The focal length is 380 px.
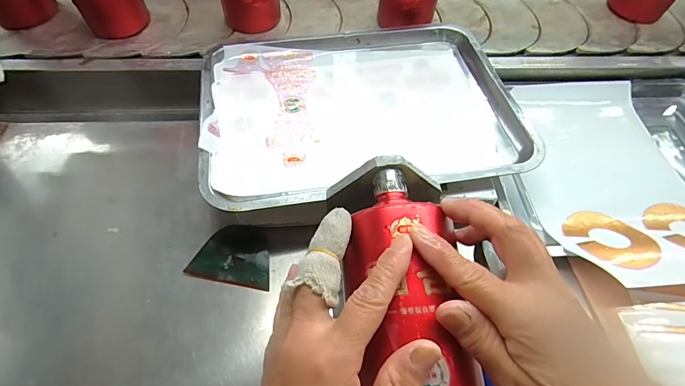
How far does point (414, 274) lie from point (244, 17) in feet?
1.497

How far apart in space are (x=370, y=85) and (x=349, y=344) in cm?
34.6

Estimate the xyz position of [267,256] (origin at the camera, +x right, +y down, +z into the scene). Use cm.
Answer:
(-7.5, 6.4, 37.8)

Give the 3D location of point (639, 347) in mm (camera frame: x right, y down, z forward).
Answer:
(268, 139, 342)

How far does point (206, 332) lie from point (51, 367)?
0.308 metres

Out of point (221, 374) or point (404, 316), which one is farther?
point (221, 374)

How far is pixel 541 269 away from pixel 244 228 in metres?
0.274

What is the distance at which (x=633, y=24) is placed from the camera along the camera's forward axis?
1.958 feet

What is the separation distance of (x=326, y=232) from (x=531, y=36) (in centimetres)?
51.2

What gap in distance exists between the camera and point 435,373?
210mm

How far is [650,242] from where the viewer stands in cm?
38.2

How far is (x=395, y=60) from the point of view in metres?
0.495

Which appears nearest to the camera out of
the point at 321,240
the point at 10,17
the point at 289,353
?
the point at 289,353

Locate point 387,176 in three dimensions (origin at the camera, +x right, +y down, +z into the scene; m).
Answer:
(0.035, -0.013, 0.295)

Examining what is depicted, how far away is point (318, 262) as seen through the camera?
0.225 metres

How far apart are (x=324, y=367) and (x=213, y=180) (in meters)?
0.224

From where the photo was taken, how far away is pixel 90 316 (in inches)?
21.02

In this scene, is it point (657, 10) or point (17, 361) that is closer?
point (17, 361)

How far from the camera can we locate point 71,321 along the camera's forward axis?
0.517m

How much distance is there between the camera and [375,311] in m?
0.205

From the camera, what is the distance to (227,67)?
0.468m

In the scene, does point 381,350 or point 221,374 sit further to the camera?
point 221,374

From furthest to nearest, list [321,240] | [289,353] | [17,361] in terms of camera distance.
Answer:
[17,361]
[321,240]
[289,353]
